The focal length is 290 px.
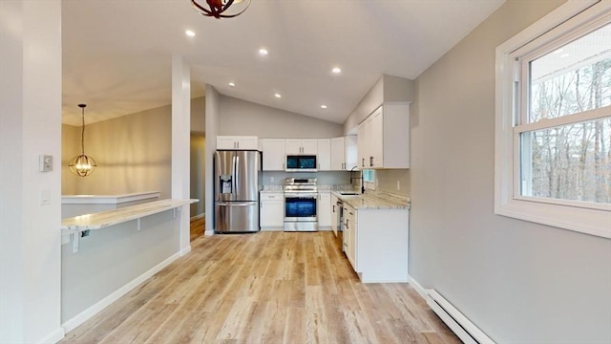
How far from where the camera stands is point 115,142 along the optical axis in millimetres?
7570

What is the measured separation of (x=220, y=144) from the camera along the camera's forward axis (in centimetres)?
617

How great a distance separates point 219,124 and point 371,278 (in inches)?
192

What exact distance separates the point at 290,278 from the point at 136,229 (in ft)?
6.18

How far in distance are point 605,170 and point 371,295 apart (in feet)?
7.41

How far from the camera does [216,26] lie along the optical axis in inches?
130

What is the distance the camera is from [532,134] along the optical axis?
1766 mm

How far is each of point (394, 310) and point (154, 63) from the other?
4874mm

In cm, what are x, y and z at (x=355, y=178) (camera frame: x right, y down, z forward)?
(115, 14, 665)

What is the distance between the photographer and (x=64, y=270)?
92.5 inches

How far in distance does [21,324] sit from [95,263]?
2.49 feet

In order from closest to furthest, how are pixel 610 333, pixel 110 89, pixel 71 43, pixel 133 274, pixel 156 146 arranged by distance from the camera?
pixel 610 333
pixel 133 274
pixel 71 43
pixel 110 89
pixel 156 146

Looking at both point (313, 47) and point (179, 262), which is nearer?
point (313, 47)

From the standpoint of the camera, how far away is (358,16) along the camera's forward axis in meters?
2.44

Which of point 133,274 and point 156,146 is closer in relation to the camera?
point 133,274

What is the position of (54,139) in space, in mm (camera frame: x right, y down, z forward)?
(-1879, -247, 2178)

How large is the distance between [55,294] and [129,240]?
1.02 metres

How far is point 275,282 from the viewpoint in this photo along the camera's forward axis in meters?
3.43

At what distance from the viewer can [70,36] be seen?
3676 millimetres

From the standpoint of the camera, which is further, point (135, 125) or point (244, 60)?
point (135, 125)

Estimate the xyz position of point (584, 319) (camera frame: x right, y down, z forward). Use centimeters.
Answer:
(129, 68, 134)

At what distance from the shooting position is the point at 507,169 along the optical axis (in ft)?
6.13

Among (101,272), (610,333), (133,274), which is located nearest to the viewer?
(610,333)
